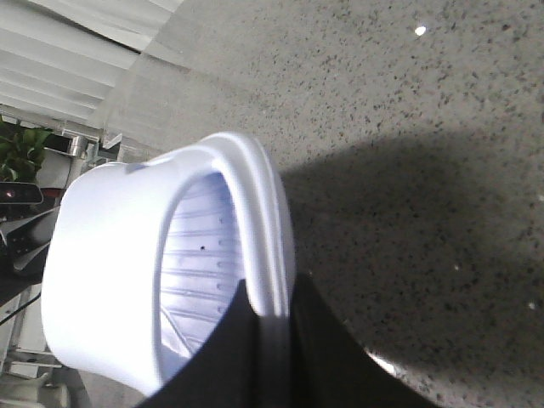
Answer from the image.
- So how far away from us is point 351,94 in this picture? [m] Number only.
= 0.252
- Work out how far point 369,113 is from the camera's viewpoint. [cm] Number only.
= 23.5
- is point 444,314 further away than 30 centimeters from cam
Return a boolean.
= false
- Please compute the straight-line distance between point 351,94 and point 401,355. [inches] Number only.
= 5.9
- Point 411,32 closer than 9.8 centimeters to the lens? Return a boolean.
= false
